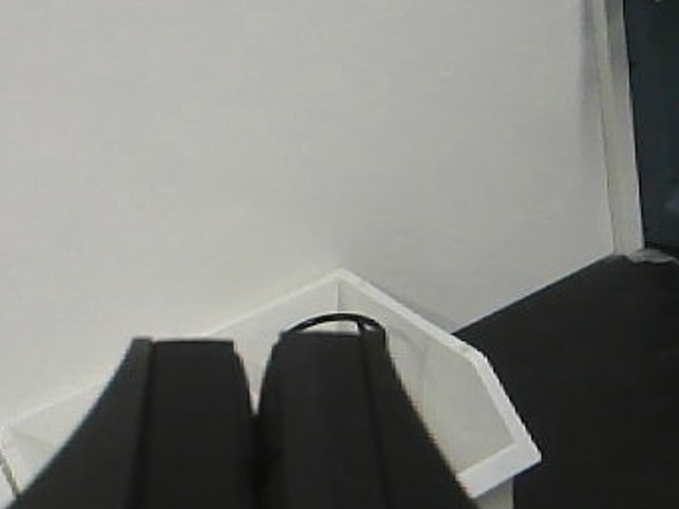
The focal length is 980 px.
lens-to-pixel 416,14 distance: 81.7 cm
pixel 612,224 camera distance: 101.9 cm
pixel 172,262 camera depth: 76.5 cm
pixel 264,172 distance to camera: 78.5 cm
est. distance pixel 310,278 to pixel 120,184: 19.9 cm
pixel 120,184 camera distance: 72.1 cm
distance between pixel 172,262 and pixel 264,172: 10.3 cm
spatial distance pixel 278,404 to pixel 416,14: 74.8 cm
